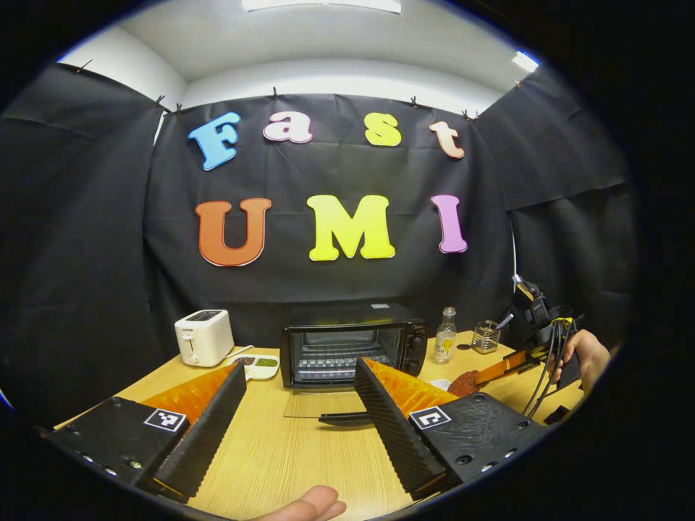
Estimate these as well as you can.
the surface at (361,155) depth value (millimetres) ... 884
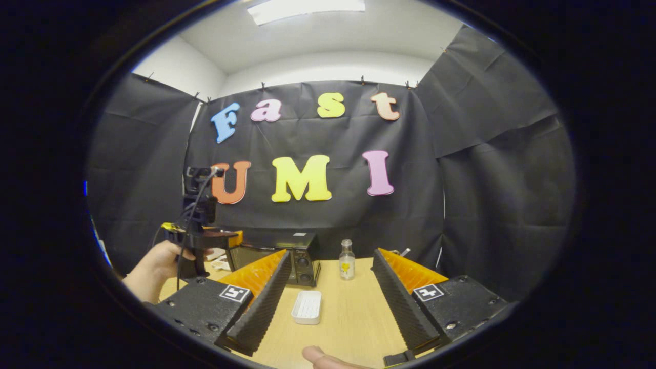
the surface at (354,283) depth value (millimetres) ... 509
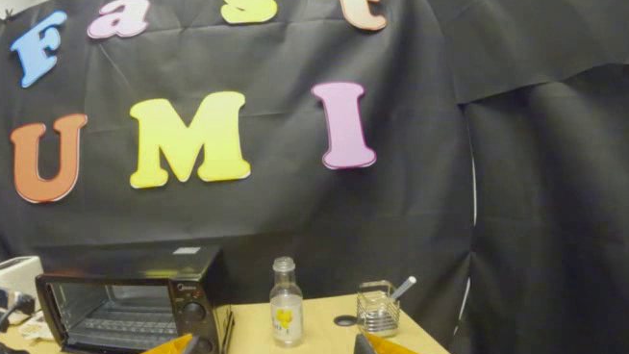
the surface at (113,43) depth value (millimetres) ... 794
